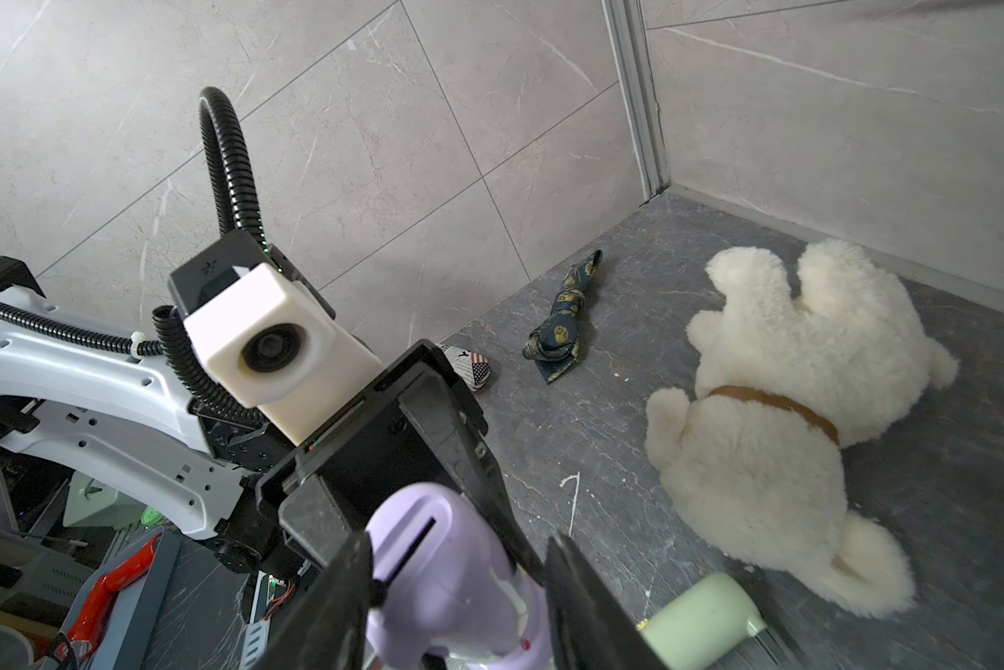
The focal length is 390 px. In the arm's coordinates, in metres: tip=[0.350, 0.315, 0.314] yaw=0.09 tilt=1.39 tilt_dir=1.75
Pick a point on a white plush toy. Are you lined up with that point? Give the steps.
White plush toy: at (823, 364)
Going straight down, the gripper lands at: (474, 558)
Offset right in the image ≈ 0.192 m
Offset up in the image ≈ 0.164 m
Image right, in the arm's axes = (cos(yaw), sin(yaw)) = (cos(0.09), sin(0.09)) = (0.996, 0.090)
Image up, in the arm's axes = (-sin(yaw), cos(yaw)) = (-0.090, 0.996)
Move = offset right * image right + offset up * image up = 0.192 * (0.996, 0.090) + 0.164 * (-0.090, 0.996) = (0.176, 0.181) m
Target = tip + move = (0.350, 0.315) + (0.176, 0.181) = (0.526, 0.496) m
Length of the move = sqrt(0.176^2 + 0.181^2) = 0.252 m
Lined up (within 0.02 m)? 0.252 >= 0.02, so no
